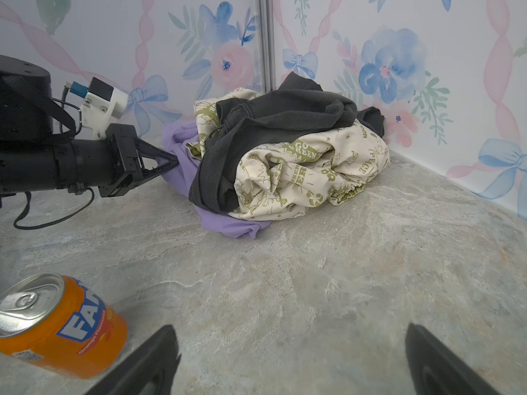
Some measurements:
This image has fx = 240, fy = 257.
lavender cloth position in the image = (x=234, y=226)
orange soda can visible = Yes
